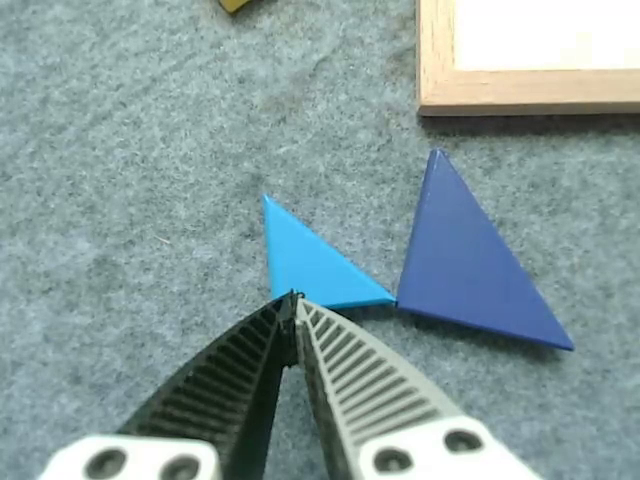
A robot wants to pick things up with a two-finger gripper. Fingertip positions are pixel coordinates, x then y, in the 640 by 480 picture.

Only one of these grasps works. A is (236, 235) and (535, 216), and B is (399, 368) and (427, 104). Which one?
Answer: A

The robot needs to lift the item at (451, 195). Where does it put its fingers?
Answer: [[246, 244], [560, 277]]

